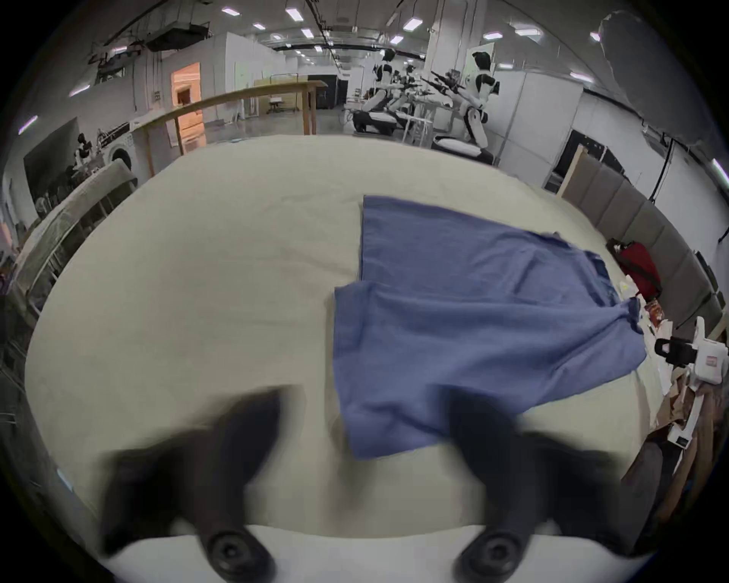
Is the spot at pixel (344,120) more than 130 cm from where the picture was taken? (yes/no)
yes
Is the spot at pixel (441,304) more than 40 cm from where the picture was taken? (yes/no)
no
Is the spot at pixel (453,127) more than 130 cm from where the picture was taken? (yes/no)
yes
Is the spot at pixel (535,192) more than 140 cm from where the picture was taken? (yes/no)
no
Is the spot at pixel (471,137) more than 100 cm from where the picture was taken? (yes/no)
yes
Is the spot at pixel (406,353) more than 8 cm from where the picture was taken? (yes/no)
yes
